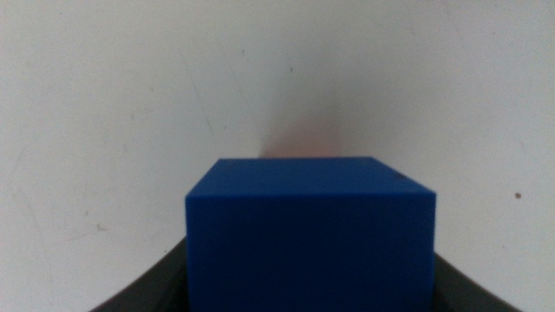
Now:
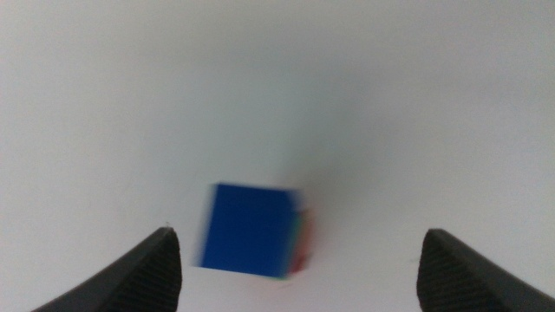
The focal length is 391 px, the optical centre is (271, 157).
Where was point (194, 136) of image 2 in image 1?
[133, 42]
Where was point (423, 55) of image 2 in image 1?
out of view
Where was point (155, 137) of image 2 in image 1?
[63, 53]
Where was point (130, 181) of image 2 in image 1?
[38, 138]
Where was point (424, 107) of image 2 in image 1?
out of view
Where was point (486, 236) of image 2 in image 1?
out of view
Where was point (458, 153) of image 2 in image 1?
out of view
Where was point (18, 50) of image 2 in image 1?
out of view
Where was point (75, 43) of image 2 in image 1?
out of view
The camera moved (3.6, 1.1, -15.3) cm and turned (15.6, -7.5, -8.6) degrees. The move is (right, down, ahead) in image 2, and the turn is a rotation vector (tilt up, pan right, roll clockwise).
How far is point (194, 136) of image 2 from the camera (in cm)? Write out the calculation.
Same point in image 1: (133, 42)
Lens distortion: small
Corrected for the turn = (133, 42) rotated by (-15.6, 7.5, 8.6) degrees = (203, 139)
Disparity in x = 203 - 194 = 9 px, too small to triangulate
Depth by eye ≈ 40.0 cm
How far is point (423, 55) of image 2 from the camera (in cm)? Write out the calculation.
Same point in image 1: out of view, so can't triangulate
Depth by eye ≈ 40.5 cm
